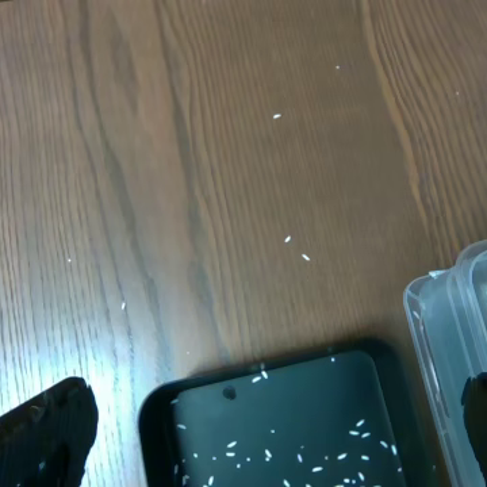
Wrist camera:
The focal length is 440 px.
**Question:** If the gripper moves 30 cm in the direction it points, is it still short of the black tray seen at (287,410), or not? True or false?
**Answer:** false

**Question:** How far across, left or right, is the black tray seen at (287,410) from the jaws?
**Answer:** 0.8 cm right

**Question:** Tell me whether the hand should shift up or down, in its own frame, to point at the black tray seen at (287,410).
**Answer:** down

